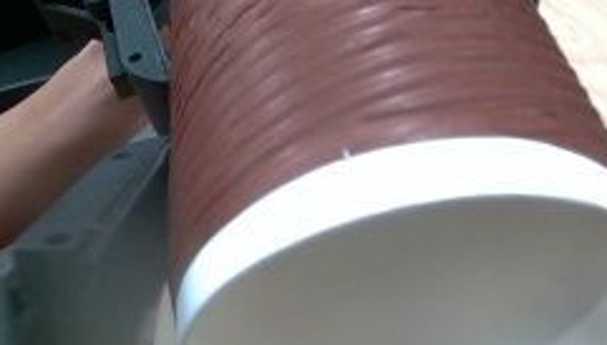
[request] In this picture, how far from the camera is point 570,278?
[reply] Approx. 7.0 cm.
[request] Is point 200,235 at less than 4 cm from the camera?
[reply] No.
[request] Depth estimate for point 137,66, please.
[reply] Approx. 12.0 cm.
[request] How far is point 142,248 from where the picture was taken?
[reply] Approx. 8.0 cm.
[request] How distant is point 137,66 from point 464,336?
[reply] Approx. 8.6 cm.
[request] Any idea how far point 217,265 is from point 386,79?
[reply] Approx. 3.2 cm.
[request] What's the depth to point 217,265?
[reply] Approx. 6.1 cm.
